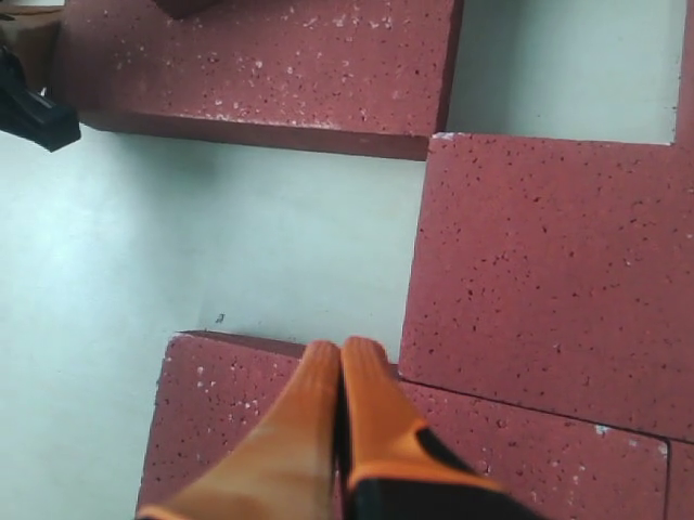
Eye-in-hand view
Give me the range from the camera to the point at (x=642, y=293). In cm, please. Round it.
Around 22 centimetres.
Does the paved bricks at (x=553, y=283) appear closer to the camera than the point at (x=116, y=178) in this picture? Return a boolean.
true
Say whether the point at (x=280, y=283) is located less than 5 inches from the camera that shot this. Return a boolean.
false
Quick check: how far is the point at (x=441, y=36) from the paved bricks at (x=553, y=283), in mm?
It comes to 131 millimetres.
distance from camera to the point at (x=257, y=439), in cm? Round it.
8 centimetres from the camera.
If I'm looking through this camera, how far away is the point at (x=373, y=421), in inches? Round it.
The depth is 3 inches.
